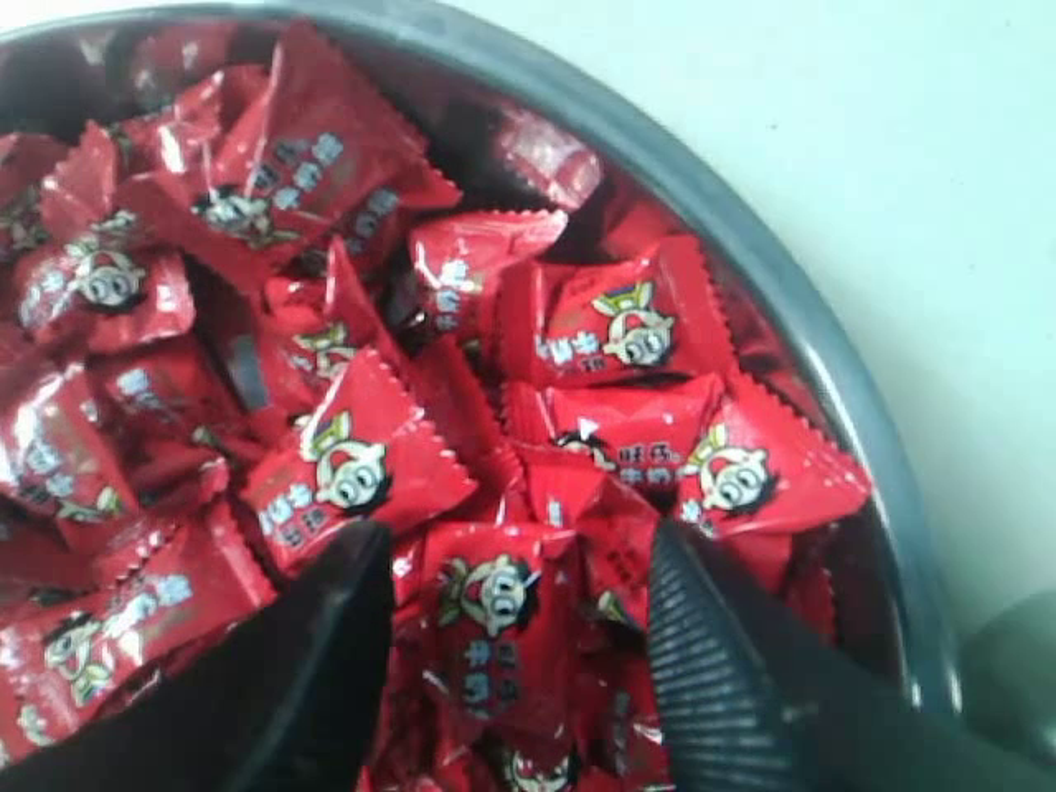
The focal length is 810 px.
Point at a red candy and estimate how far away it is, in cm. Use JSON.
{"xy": [581, 325], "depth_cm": 13.8}
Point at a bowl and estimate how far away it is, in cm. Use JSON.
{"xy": [60, 65], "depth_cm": 13.6}
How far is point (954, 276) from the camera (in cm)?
15.7
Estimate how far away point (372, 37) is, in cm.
12.3
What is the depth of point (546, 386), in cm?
14.5
